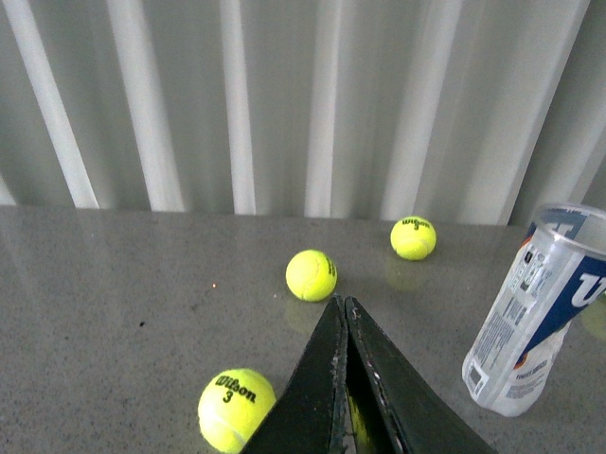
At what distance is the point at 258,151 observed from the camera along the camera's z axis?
0.65 meters

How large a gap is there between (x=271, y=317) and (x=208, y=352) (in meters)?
0.09

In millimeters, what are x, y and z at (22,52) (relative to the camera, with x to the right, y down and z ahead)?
(-417, -268, 558)

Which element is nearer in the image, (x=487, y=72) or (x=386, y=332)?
(x=386, y=332)

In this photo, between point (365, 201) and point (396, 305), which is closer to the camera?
point (396, 305)

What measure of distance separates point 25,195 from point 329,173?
0.59 metres

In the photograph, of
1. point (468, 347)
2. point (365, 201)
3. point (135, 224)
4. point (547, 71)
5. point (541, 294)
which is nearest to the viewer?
point (541, 294)

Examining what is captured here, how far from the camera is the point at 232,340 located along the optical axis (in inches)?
17.57

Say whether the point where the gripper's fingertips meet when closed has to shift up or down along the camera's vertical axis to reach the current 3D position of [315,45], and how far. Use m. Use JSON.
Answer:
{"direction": "up", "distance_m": 0.303}

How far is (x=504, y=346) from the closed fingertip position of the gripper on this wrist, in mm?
302

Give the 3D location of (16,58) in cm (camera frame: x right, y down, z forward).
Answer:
(-44.2, -27.0, 57.9)

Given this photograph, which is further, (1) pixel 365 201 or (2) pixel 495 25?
(1) pixel 365 201

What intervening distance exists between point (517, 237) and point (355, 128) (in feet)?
1.20

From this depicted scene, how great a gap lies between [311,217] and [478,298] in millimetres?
322

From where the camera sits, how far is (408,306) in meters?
0.51

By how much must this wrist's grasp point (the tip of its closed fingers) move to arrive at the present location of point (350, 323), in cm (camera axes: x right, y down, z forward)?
(0.2, -0.1, -1.6)

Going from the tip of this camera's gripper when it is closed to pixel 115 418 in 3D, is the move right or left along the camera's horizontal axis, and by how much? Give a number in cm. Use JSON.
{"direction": "left", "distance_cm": 18.6}

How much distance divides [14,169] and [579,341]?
947mm

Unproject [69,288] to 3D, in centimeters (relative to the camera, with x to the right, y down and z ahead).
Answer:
(-31.6, 7.7, 50.9)

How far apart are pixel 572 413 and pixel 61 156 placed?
0.81 metres

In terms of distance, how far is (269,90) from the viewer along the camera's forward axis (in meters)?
0.60

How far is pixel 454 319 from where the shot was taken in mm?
498

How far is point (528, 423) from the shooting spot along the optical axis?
376 millimetres

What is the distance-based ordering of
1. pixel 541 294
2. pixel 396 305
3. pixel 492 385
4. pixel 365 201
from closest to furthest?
pixel 541 294 < pixel 492 385 < pixel 396 305 < pixel 365 201

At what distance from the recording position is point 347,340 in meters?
0.08

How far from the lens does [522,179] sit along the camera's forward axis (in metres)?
0.66

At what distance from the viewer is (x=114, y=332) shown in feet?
1.47
